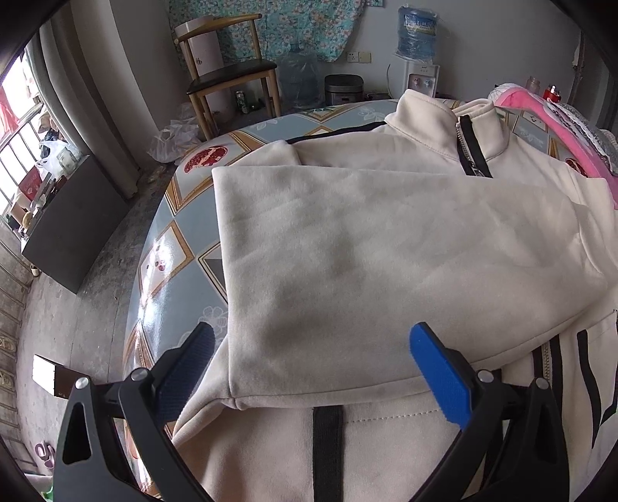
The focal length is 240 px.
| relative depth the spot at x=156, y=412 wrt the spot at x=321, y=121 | -223 millimetres |
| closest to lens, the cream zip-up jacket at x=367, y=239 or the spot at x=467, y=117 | The cream zip-up jacket at x=367, y=239 |
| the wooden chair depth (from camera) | 740 millimetres |
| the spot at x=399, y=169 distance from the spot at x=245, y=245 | 156 millimetres |
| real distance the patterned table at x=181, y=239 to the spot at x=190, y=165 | 131 millimetres |
